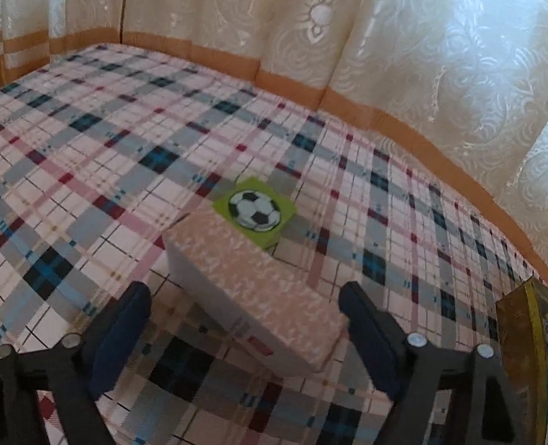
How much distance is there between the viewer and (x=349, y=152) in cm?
26.9

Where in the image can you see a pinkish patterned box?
[251, 285]

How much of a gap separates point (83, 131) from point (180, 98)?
10.4 cm

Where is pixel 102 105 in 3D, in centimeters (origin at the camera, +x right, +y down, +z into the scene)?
(-15.3, -10.6, 19.0)

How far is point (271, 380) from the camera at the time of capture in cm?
11.0

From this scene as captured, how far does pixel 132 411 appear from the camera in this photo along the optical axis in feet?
0.26

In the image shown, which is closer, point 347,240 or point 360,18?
point 347,240

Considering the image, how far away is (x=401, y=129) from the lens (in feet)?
0.99

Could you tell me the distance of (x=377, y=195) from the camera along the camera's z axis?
0.23m

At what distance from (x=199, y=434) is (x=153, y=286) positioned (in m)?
0.07

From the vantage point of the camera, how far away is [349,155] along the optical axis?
265mm

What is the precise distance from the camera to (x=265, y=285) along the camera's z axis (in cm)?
9.5

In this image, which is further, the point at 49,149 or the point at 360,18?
the point at 360,18

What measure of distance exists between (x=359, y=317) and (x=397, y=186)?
0.21 m

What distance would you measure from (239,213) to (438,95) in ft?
0.96

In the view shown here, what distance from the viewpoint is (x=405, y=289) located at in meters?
0.17

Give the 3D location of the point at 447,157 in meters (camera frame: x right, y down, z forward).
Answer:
(0.229, -0.081, 0.290)

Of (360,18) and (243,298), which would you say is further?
(360,18)
